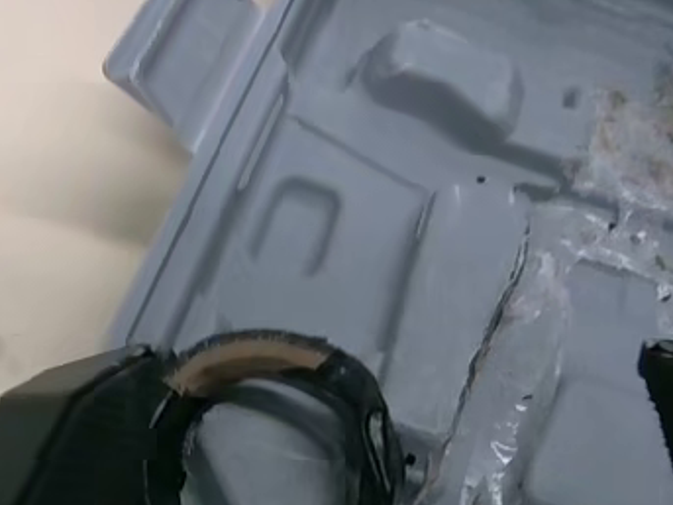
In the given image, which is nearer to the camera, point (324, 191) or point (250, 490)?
point (250, 490)

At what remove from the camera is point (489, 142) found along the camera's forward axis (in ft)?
0.518

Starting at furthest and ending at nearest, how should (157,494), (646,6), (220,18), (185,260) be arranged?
(646,6) > (220,18) > (185,260) > (157,494)

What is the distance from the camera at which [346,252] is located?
0.138m

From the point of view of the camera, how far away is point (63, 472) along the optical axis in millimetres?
68

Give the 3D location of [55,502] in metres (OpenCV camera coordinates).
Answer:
(-0.025, 0.022, 0.066)

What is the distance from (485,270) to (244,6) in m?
0.071

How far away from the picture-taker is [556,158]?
15.8cm

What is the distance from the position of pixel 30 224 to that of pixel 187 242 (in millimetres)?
34

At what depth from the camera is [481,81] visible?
0.162 meters

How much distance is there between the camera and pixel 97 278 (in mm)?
137

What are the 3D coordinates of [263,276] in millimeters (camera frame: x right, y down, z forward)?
(-13, 4, 131)

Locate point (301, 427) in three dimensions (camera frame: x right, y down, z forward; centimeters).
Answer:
(-0.6, 2.7, 11.8)

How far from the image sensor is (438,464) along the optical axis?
0.118 meters

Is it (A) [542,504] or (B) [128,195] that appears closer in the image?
(A) [542,504]

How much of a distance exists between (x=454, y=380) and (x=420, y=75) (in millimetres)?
67

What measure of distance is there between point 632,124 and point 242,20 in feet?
0.283

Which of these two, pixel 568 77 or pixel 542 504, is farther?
pixel 568 77

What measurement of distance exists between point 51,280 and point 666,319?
0.112 meters

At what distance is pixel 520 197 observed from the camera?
154 mm

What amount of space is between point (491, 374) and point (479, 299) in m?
0.014

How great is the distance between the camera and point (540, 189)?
0.511 feet

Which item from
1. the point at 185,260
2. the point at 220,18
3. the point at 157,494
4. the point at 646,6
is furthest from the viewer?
the point at 646,6
